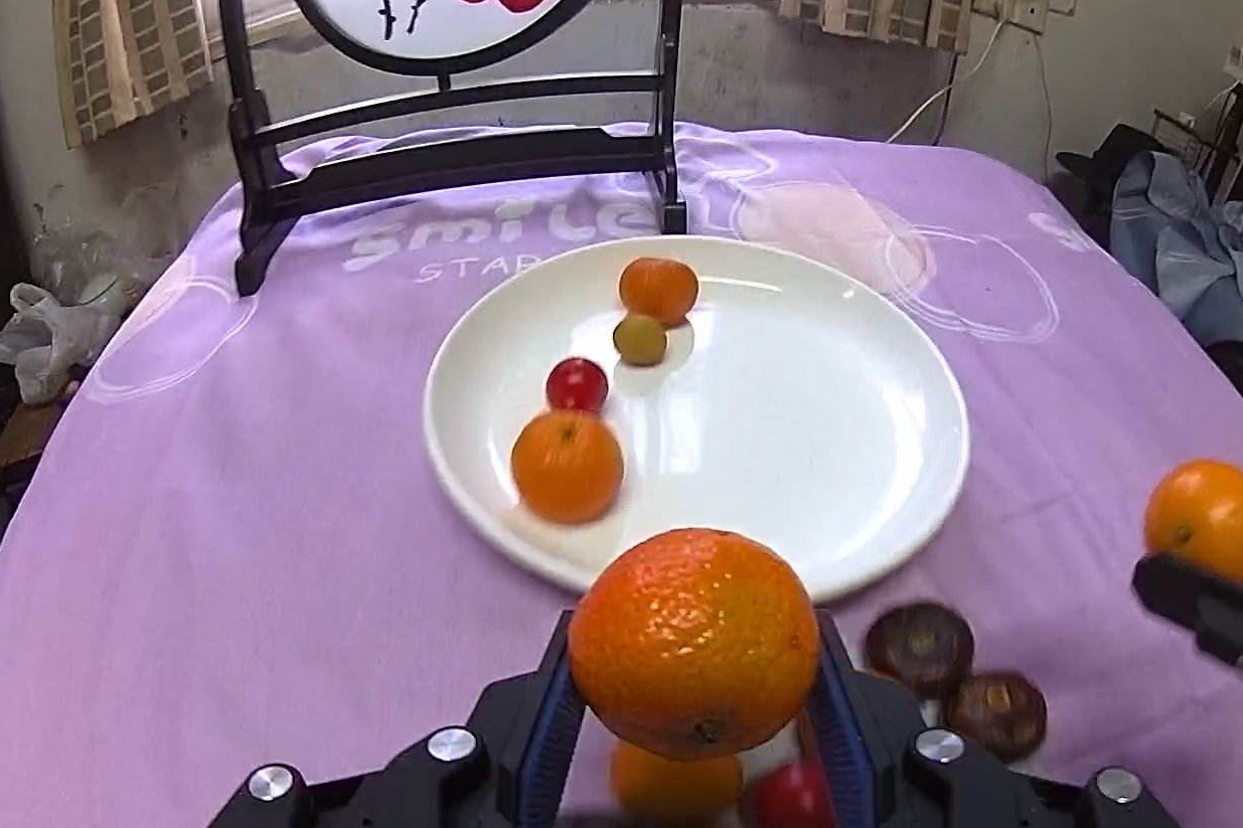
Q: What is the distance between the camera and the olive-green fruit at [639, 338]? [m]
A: 0.313 m.
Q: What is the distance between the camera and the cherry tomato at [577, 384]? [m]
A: 0.274 m.
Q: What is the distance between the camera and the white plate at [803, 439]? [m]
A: 0.295 m.
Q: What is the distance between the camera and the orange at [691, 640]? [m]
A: 0.089 m.
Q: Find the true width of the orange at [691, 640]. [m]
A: 0.040 m.
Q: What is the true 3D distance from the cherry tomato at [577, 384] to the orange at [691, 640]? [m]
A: 0.203 m.
